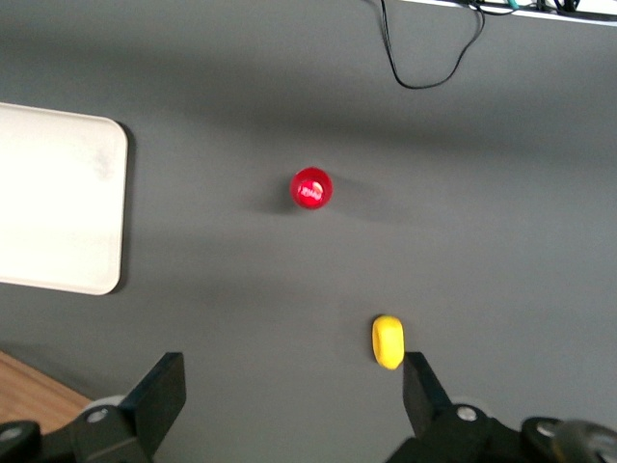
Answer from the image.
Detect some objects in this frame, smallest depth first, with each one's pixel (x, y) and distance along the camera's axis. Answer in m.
1. red ball: [311, 187], 0.370 m
2. yellow oval object: [388, 346], 0.547 m
3. white tray: [63, 176], 0.550 m
4. brown wooden board: [26, 393], 0.558 m

